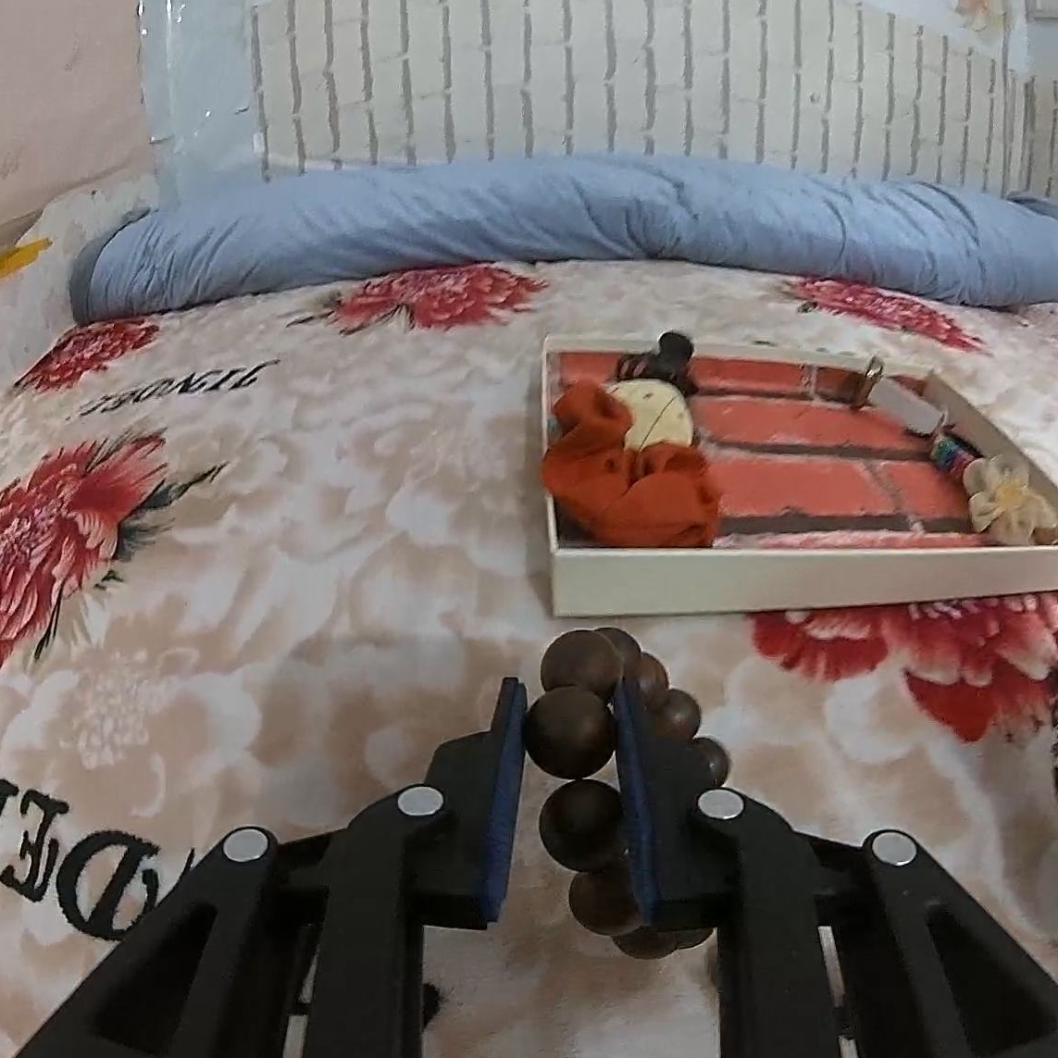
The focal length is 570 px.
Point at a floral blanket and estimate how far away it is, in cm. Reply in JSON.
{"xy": [205, 580], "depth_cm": 24.5}
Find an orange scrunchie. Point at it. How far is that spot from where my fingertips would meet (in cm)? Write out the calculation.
Where the fingertips would meet: at (567, 703), depth ≈ 13.1 cm
Orange scrunchie: at (653, 497), depth ≈ 22.7 cm
Forward = object depth - fingertip depth = 22.7 - 13.1 = 9.6 cm
Right of the fingertips ≈ 3.4 cm
Down from the fingertips ≈ -5.7 cm
Straight-line distance = √(forward² + right² + down²) = √(9.6² + 3.4² + (-5.7)²) = 11.7 cm
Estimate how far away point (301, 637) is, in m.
0.221
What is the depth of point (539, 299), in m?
0.585
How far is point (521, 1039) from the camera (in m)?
0.113
